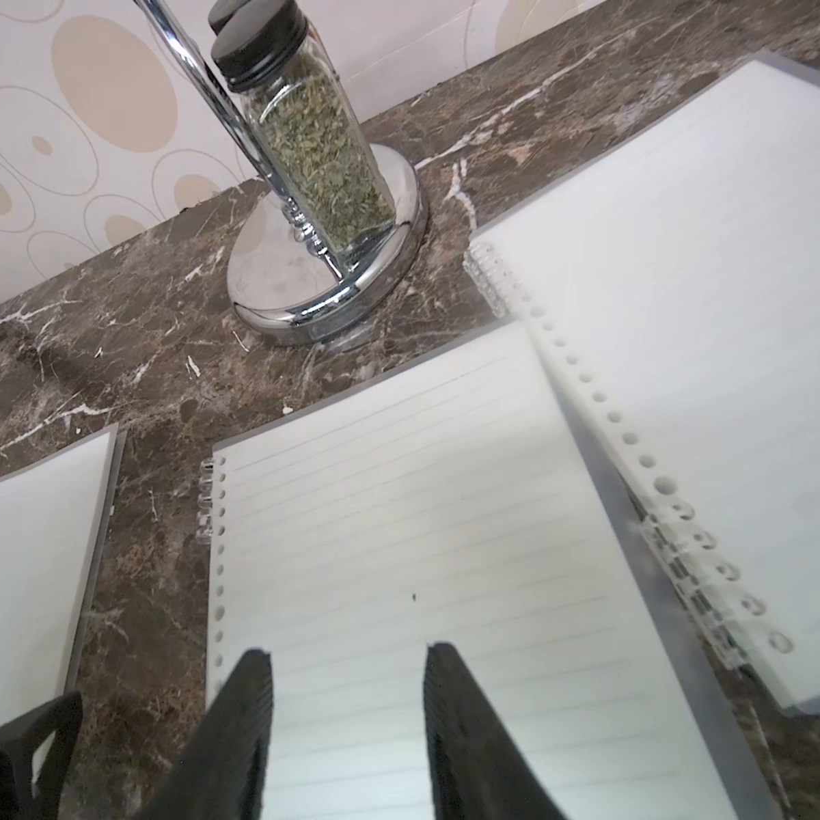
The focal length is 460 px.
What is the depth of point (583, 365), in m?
0.188
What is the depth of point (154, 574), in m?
0.259
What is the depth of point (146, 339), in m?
0.379
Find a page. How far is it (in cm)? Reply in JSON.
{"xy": [767, 283], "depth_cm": 16.9}
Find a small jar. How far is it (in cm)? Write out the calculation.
Position in the image: (275, 63)
Opposite edges: (268, 150), (348, 104)
Span in the image = √((348 − 268)² + (150 − 104)²) = 92 px
Actual span ≈ 4.1 cm
Distance = focal length × actual span ÷ span in the image = 460 × 4.1 ÷ 92 = 20.5 cm
